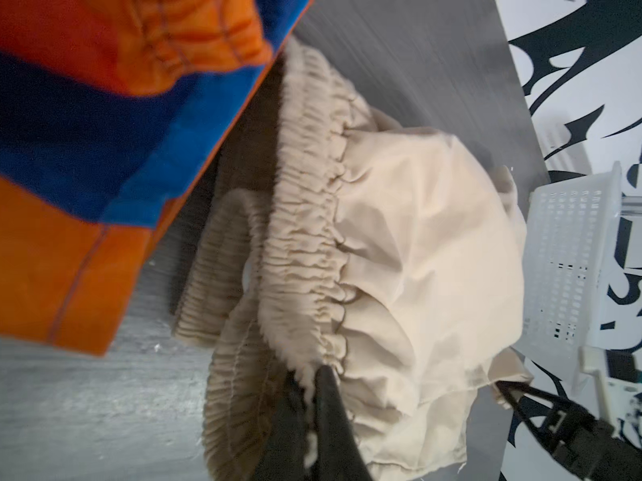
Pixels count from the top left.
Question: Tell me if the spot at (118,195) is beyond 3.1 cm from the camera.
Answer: Yes

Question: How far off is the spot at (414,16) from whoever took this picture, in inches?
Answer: About 9.0 in

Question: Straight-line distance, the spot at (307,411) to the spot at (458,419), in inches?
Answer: About 11.7 in

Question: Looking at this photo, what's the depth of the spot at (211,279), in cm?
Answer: About 13.5 cm

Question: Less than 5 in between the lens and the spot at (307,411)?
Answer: Yes

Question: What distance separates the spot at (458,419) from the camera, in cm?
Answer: About 29.6 cm

